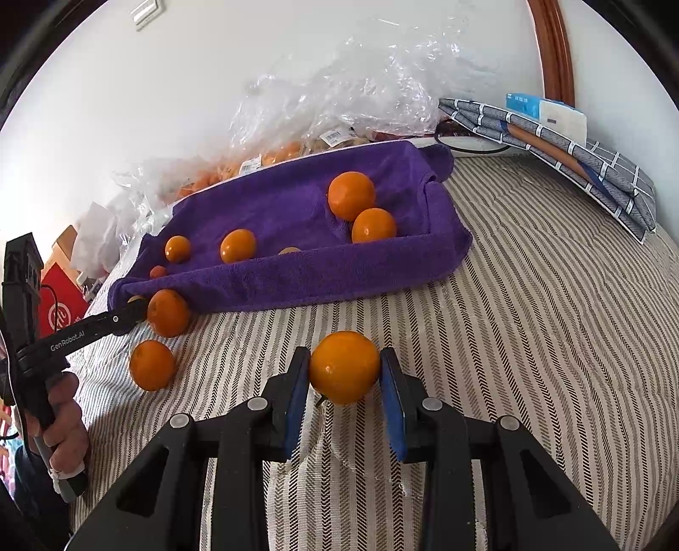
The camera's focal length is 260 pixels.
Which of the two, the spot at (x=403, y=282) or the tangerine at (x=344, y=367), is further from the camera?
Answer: the spot at (x=403, y=282)
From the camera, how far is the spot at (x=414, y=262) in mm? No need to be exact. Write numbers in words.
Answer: one hundred forty-eight millimetres
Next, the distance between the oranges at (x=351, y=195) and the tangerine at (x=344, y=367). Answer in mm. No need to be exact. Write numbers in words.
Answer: one hundred forty-three millimetres
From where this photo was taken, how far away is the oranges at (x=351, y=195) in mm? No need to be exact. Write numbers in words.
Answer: one hundred ninety-nine millimetres
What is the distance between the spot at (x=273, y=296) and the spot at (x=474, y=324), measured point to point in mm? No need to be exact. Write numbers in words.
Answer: one hundred thirty millimetres
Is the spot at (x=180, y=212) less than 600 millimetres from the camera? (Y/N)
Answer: Y
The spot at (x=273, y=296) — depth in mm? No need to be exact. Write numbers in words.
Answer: one hundred seventy-six millimetres
